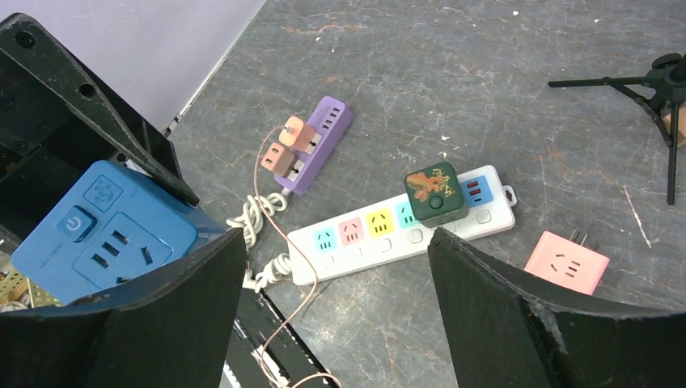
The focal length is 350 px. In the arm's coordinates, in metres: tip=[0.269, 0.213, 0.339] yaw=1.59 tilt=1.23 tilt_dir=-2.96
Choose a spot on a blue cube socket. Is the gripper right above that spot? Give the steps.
Blue cube socket: at (117, 229)
Where the gripper would land: (450, 280)
Error right in the picture: about -0.091 m
Error up in the picture: about 0.003 m
Picture right, in the arm's axes = (cos(yaw), sin(yaw)) = (cos(1.59), sin(1.59)) = (-0.019, 1.000)
Picture up, in the arm's axes = (-sin(yaw), cos(yaw)) = (-1.000, -0.019)
Move = error right * picture right + error up * picture up = -0.091 * (-0.019, 1.000) + 0.003 * (-1.000, -0.019) = (-0.001, -0.091) m
New position = tip + move = (0.269, 0.213) + (-0.001, -0.091) = (0.268, 0.122) m
Length of the move = sqrt((-0.001)^2 + (-0.091)^2) = 0.091 m
Lined up (within 0.02 m)? 0.091 >= 0.02, so no
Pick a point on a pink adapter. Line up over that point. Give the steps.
Pink adapter: at (563, 263)
Where the gripper would land: (450, 280)
Error right in the picture: about 0.117 m
Error up in the picture: about 0.010 m
Picture right, in the arm's axes = (cos(yaw), sin(yaw)) = (cos(1.59), sin(1.59)) = (-0.019, 1.000)
Picture up, in the arm's axes = (-sin(yaw), cos(yaw)) = (-1.000, -0.019)
Move = error right * picture right + error up * picture up = 0.117 * (-0.019, 1.000) + 0.010 * (-1.000, -0.019) = (-0.012, 0.117) m
New position = tip + move = (0.269, 0.213) + (-0.012, 0.117) = (0.257, 0.330) m
Length of the move = sqrt((-0.012)^2 + 0.117^2) = 0.118 m
Lined up to begin with (within 0.02 m)? 0.118 >= 0.02, so no
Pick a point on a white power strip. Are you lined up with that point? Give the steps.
White power strip: at (346, 244)
Where the gripper would land: (450, 280)
Error right in the picture: about -0.128 m
Error up in the picture: about 0.050 m
Picture right, in the arm's axes = (cos(yaw), sin(yaw)) = (cos(1.59), sin(1.59)) = (-0.019, 1.000)
Picture up, in the arm's axes = (-sin(yaw), cos(yaw)) = (-1.000, -0.019)
Move = error right * picture right + error up * picture up = -0.128 * (-0.019, 1.000) + 0.050 * (-1.000, -0.019) = (-0.048, -0.129) m
New position = tip + move = (0.269, 0.213) + (-0.048, -0.129) = (0.221, 0.084) m
Length of the move = sqrt((-0.048)^2 + (-0.129)^2) = 0.138 m
Lined up (within 0.02 m)? 0.138 >= 0.02, so no
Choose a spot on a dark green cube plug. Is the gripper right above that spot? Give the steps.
Dark green cube plug: at (432, 186)
Where the gripper would land: (450, 280)
Error right in the picture: about 0.003 m
Error up in the picture: about 0.096 m
Picture right, in the arm's axes = (cos(yaw), sin(yaw)) = (cos(1.59), sin(1.59)) = (-0.019, 1.000)
Picture up, in the arm's axes = (-sin(yaw), cos(yaw)) = (-1.000, -0.019)
Move = error right * picture right + error up * picture up = 0.003 * (-0.019, 1.000) + 0.096 * (-1.000, -0.019) = (-0.096, 0.001) m
New position = tip + move = (0.269, 0.213) + (-0.096, 0.001) = (0.173, 0.214) m
Length of the move = sqrt((-0.096)^2 + 0.001^2) = 0.096 m
Lined up (within 0.02 m)? 0.096 >= 0.02, so no
